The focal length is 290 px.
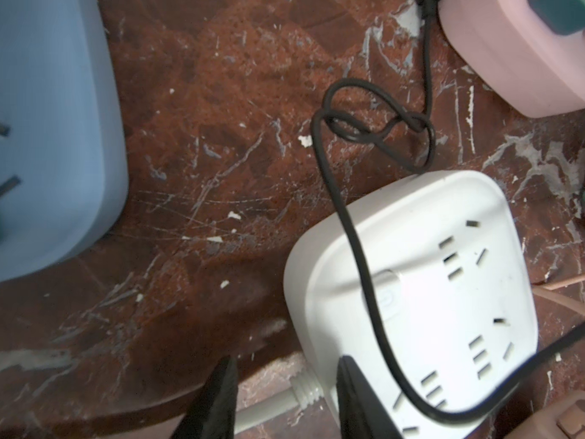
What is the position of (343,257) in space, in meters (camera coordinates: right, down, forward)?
(0.017, 0.012, 0.097)

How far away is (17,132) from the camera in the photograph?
2.59 inches

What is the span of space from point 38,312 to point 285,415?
102 millimetres

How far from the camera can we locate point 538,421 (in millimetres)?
145

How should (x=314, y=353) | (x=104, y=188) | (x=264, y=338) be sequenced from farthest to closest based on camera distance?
(x=264, y=338)
(x=314, y=353)
(x=104, y=188)

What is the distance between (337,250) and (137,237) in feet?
0.236

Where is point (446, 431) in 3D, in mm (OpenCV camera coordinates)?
(60, 78, 117)

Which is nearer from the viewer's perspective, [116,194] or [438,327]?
[116,194]

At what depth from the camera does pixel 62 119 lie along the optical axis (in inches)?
2.71

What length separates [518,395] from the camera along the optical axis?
0.573 ft

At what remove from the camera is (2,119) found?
6.5 cm

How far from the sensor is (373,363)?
0.338 feet

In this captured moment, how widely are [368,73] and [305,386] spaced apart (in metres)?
0.124

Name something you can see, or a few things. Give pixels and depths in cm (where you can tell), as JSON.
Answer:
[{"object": "pink socket", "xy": [533, 45], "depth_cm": 11.8}, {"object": "blue socket", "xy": [35, 111], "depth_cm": 6.7}, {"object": "thin black cable", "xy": [361, 265]}]

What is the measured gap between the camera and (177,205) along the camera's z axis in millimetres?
107

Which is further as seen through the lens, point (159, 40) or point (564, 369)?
point (564, 369)

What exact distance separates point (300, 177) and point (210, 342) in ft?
0.238

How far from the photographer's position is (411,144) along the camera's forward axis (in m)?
0.138
